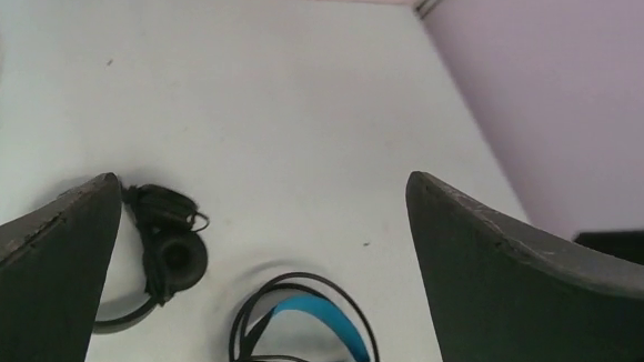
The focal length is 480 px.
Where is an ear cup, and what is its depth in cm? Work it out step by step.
Pixel: (181, 250)
Opposite edges: (176, 232), (193, 285)
Size in the image = √((193 − 176)² + (285 − 232)²) = 56 px
True size ≈ 5.8 cm
Depth = focal length × true size / size in the image = 480 × 5.8 / 56 = 49.7 cm
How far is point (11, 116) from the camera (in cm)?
54.3
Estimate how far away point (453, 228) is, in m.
0.111
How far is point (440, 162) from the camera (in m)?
0.814
